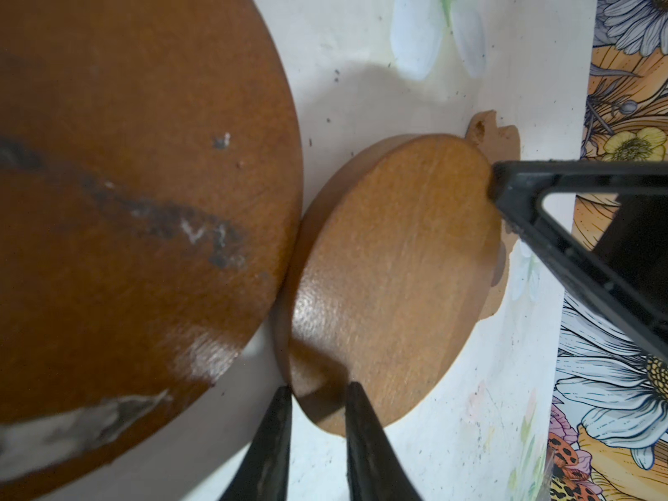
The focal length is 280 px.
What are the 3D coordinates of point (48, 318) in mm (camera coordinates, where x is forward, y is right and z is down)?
(46, -49, 11)

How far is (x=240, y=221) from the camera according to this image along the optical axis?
0.218 feet

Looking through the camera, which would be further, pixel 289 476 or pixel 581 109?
pixel 581 109

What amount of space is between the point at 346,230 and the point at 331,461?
3.76 inches

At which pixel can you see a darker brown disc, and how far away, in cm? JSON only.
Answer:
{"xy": [104, 217], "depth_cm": 4.9}

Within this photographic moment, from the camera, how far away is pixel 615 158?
0.39m

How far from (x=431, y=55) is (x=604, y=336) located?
1.739 feet

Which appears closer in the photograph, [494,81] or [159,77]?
[159,77]

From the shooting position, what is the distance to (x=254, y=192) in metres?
0.07

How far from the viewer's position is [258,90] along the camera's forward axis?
0.212 ft

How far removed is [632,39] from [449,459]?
0.50 meters

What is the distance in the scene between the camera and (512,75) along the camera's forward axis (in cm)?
19.1

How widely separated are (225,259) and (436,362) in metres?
0.10

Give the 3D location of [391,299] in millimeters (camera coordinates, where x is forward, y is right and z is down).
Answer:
(100, 20, 16)

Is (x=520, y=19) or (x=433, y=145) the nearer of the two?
(x=433, y=145)

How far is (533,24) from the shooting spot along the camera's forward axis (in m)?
0.20

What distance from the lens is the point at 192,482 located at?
3.16 inches

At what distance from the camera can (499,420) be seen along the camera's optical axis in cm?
27.9
